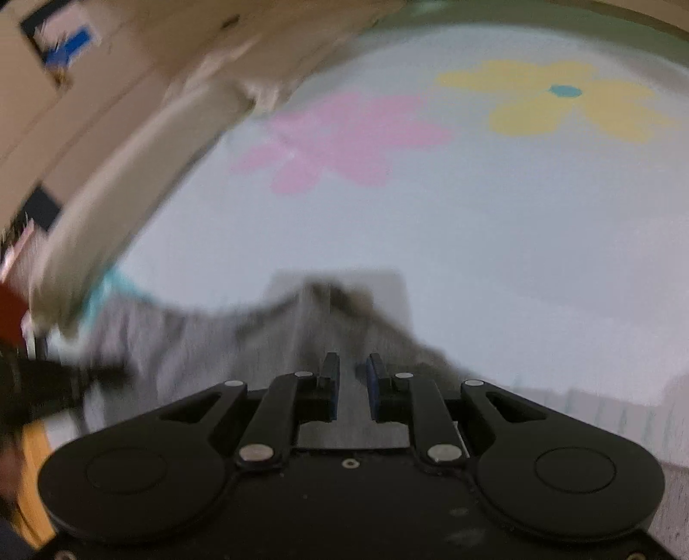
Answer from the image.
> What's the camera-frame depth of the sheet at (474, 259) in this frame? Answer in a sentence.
The z-distance from the camera to the sheet at (474, 259) is 213 millimeters.
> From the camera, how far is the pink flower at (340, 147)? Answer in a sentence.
The pink flower at (340, 147) sits 349 millimeters from the camera.
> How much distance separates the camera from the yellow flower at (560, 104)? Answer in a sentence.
The depth of the yellow flower at (560, 104) is 276 millimeters.
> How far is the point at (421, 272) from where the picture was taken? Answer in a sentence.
From where the picture was taken, the point at (421, 272) is about 221 millimeters away.
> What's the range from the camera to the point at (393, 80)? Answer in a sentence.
The camera is separated from the point at (393, 80) by 418 millimeters.
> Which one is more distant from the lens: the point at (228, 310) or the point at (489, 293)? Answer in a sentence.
Between the point at (228, 310) and the point at (489, 293), the greater distance from the camera belongs to the point at (228, 310).
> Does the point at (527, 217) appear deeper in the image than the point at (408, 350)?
yep
